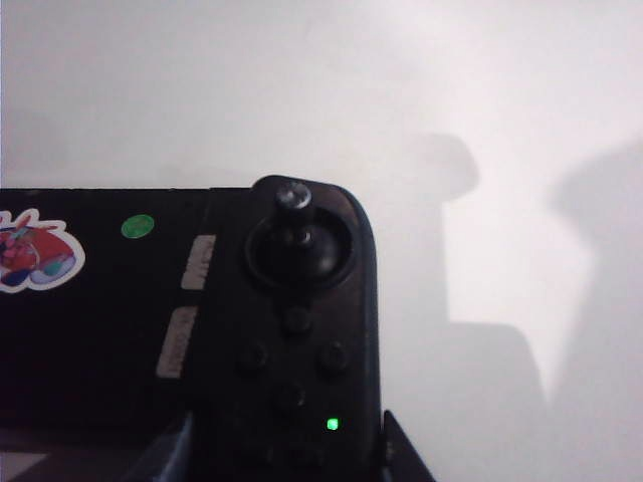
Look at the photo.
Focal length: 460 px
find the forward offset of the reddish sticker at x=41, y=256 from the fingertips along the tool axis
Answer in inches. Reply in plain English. Along the gripper's pointing direction, the reddish sticker at x=41, y=256 lies ahead of the fingertips by 2.0 in.
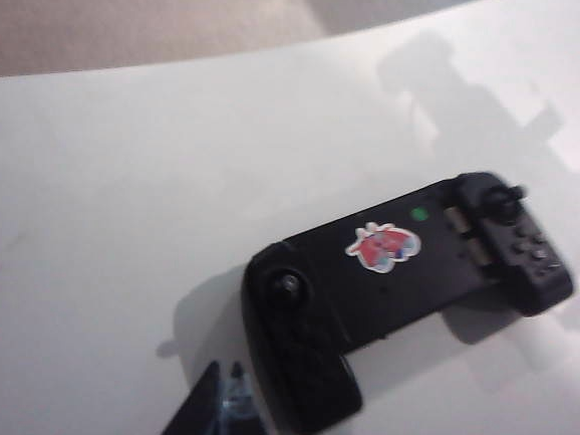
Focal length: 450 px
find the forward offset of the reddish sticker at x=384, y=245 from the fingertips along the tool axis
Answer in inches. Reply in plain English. Along the gripper's pointing direction, the reddish sticker at x=384, y=245 lies ahead of the fingertips by 7.4 in.
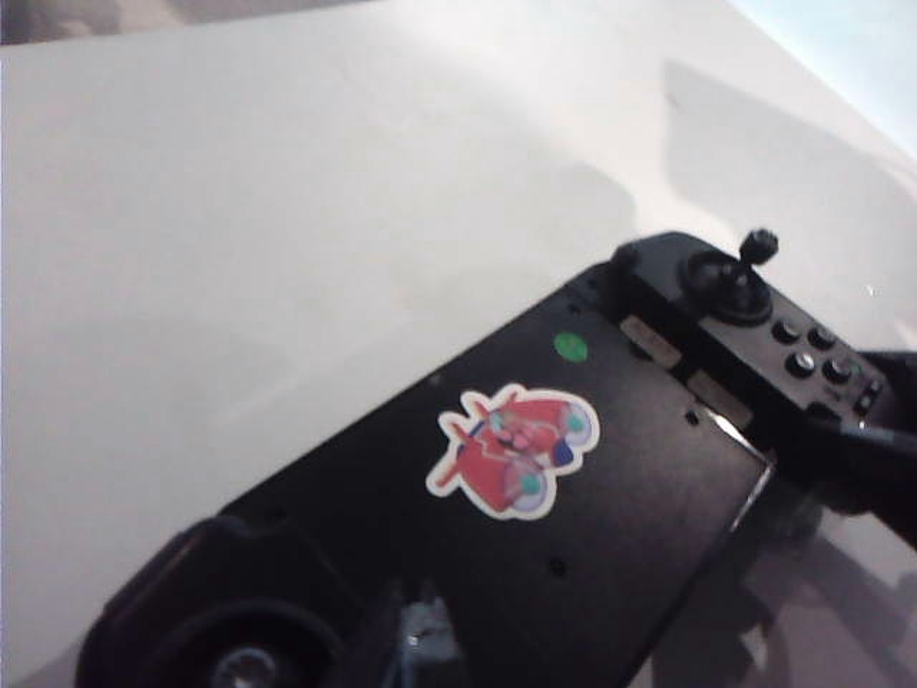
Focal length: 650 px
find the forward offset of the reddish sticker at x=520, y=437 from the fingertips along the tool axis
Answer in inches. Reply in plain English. Along the gripper's pointing direction, the reddish sticker at x=520, y=437 lies ahead of the fingertips by 2.5 in.
